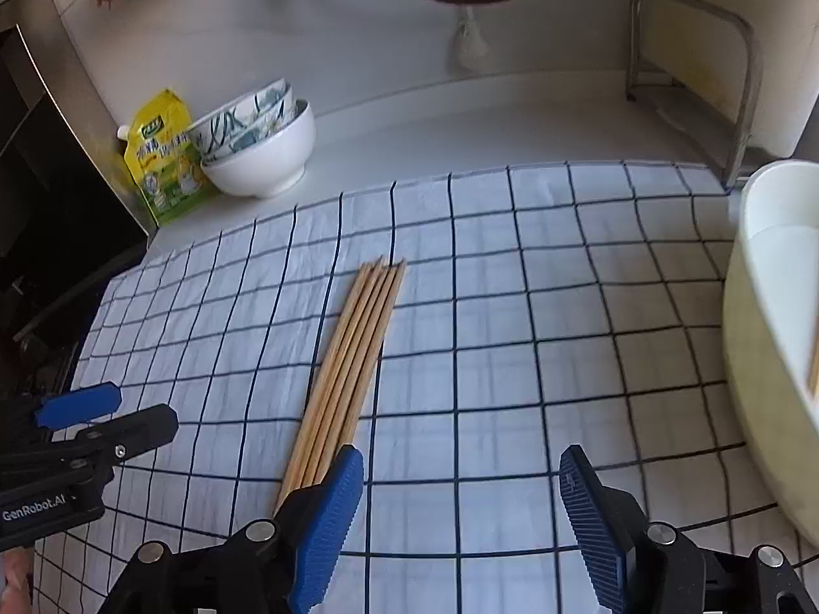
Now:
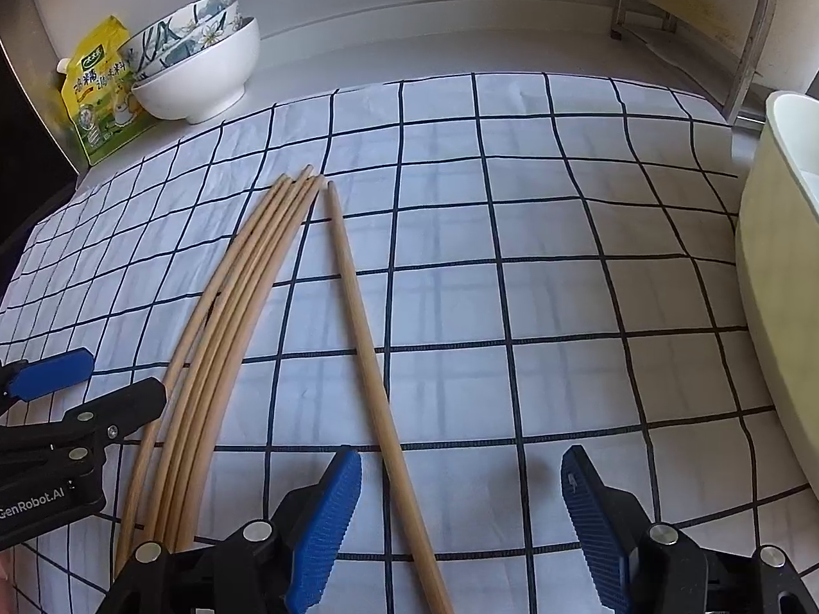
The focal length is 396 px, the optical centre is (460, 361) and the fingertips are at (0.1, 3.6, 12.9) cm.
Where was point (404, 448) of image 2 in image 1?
[461, 480]
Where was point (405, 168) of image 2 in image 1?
[459, 260]
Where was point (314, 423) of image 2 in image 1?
[404, 467]
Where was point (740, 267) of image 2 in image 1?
[722, 332]
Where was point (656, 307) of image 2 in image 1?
[653, 371]
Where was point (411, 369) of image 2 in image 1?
[475, 426]
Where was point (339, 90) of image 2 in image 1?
[396, 183]
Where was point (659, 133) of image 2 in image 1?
[665, 212]
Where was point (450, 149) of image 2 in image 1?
[494, 242]
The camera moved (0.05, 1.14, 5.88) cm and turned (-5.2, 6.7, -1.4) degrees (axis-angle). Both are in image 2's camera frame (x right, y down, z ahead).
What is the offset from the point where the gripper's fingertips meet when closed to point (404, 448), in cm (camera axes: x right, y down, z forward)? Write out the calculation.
In image 1: (461, 480)
Lens distortion: too large to triangulate
Depth by eye ≈ 12.8 cm
Right of the camera = (x - centre x) · depth / focal length = (404 - 460) · 12.8 / 396 = -1.8 cm
Down from the camera = (y - centre y) · depth / focal length = (448 - 361) · 12.8 / 396 = 2.8 cm
From the fingertips = (right, down, depth) - fingertips = (-1.8, 2.8, 12.8) - (0.1, 3.6, 12.9) = (-1.9, -0.8, -0.1) cm
Between the fingers? yes
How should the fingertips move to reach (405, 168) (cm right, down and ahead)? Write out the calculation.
In image 1: (459, 260)
Lens distortion: too large to triangulate
Depth by eye ≈ 18.6 cm
Right of the camera ≈ -2.9 cm
Down from the camera ≈ -10.0 cm
From the fingertips = (right, down, depth) - fingertips = (-2.9, -10.0, 18.6) - (0.1, 3.6, 12.9) = (-3.0, -13.6, 5.7) cm
Between the fingers? no
